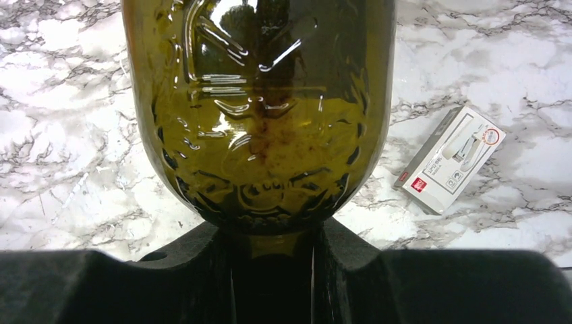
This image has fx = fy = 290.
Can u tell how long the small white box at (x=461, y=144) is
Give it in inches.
4.4

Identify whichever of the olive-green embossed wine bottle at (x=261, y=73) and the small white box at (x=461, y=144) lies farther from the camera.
small white box

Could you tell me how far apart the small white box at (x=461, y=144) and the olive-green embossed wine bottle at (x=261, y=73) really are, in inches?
12.0

